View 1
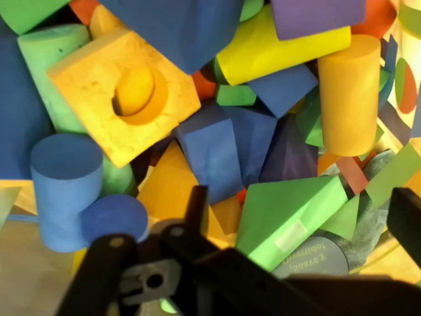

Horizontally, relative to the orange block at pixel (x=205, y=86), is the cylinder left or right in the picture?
right
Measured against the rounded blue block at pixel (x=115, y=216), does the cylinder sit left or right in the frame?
right
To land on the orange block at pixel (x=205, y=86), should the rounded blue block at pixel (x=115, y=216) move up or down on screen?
up
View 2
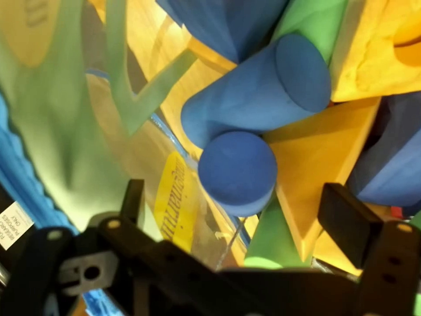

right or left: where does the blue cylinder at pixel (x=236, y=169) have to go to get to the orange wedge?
right
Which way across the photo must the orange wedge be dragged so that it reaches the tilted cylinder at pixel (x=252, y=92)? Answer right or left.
left
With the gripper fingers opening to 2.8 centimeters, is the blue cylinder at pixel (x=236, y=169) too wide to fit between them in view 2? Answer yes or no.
yes
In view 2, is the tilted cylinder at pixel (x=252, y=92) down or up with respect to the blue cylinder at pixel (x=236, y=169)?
up
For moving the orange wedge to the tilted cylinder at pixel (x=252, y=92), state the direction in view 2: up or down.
up
